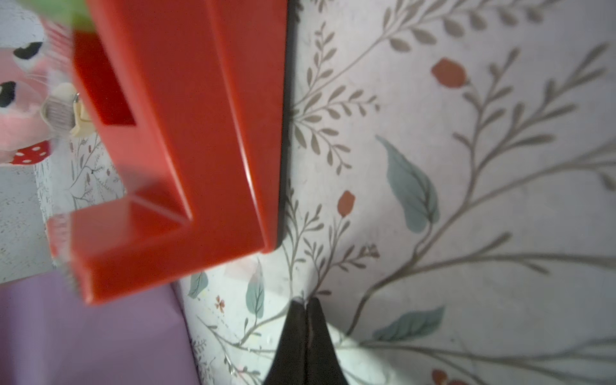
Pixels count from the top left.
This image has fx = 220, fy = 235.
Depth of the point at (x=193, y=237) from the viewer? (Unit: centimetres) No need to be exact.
7

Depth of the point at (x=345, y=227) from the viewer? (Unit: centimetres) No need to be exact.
9

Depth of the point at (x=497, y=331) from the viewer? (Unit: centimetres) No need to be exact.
6

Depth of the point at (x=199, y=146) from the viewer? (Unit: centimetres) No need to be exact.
6

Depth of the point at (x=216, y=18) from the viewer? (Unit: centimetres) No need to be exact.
6

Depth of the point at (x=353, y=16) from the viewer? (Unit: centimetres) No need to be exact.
8

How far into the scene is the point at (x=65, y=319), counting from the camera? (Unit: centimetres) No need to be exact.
12

